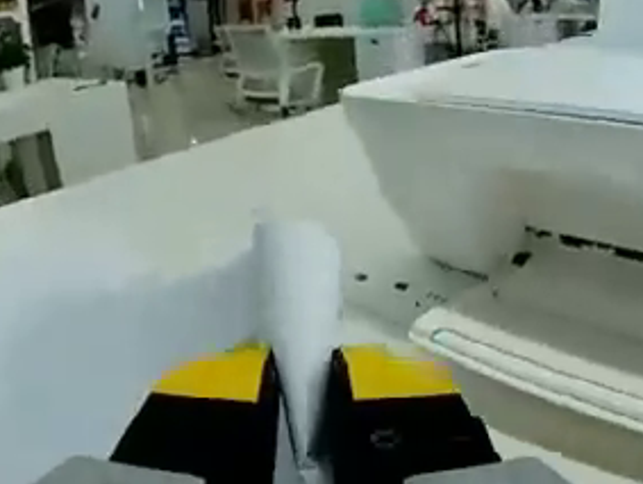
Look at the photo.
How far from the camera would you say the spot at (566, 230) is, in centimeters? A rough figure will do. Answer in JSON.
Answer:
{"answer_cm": 29}
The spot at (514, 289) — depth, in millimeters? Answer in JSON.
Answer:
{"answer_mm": 300}
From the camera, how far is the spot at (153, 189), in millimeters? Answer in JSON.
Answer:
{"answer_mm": 587}
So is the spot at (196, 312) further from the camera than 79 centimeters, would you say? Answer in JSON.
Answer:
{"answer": false}
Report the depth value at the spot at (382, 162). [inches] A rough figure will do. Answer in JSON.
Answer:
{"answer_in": 12}
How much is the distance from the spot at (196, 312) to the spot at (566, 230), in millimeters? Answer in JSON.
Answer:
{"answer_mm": 266}
